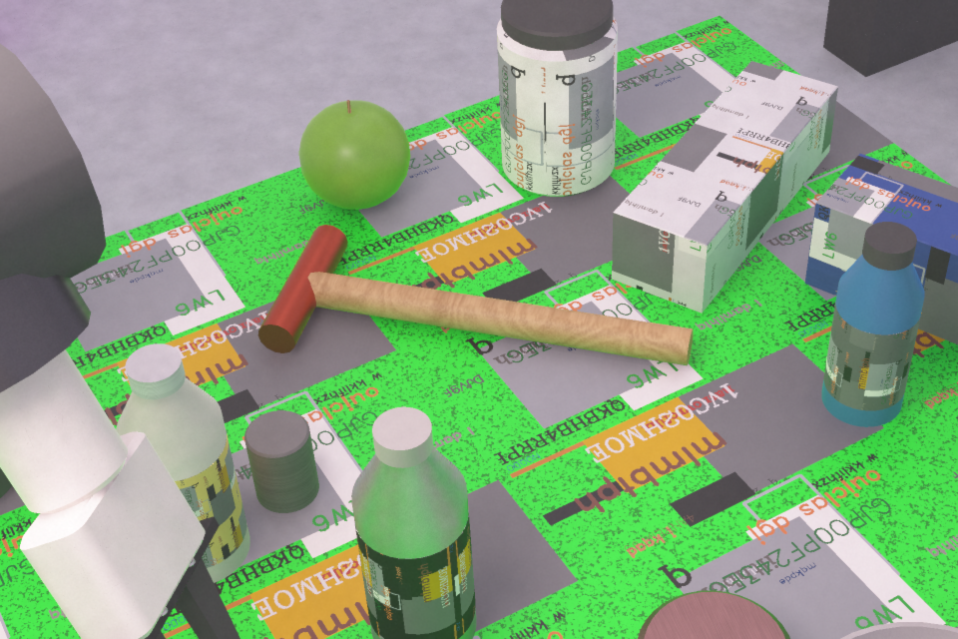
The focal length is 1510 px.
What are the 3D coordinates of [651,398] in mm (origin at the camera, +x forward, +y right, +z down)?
(996, 113, 52)

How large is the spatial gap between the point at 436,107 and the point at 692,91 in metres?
1.410

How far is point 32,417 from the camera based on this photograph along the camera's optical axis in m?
0.592

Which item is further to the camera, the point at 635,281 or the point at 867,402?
the point at 635,281

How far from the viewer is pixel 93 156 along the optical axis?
2.568 m

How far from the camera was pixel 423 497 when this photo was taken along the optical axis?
0.768 m

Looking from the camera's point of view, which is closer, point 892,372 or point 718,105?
point 892,372

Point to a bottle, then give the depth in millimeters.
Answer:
(414, 534), 772 millimeters

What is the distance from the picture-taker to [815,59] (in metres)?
2.691

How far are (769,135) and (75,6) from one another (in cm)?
214.3

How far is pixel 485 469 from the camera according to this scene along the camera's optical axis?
3.137 ft

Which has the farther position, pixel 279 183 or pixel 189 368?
pixel 279 183

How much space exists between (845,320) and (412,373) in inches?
11.37

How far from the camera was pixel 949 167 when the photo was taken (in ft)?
8.019

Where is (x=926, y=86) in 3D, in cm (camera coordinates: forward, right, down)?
(261.5, 77.4, -40.3)

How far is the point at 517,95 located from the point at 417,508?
0.428m

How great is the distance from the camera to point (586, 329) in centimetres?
101.5

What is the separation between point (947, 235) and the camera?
991 millimetres
